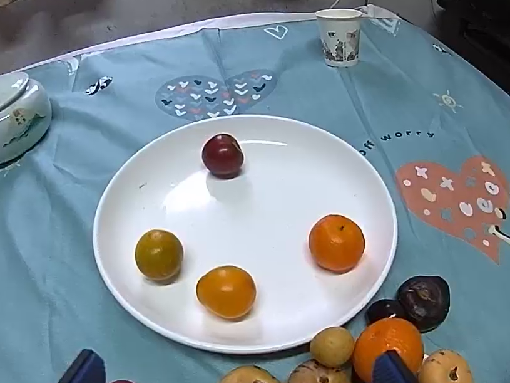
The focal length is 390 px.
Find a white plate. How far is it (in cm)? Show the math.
Position in the image: (256, 220)
Edge pixels: (93, 234), (397, 234)
Apparent span = 397 − 93 = 304 px
Actual span ≈ 24.9 cm
Depth = focal length × actual span / apparent span = 390 × 24.9 / 304 = 31.9 cm
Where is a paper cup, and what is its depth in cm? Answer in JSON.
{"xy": [336, 24], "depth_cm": 47.0}
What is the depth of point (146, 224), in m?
0.342
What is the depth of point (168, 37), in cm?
60.7
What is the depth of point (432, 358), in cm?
23.3
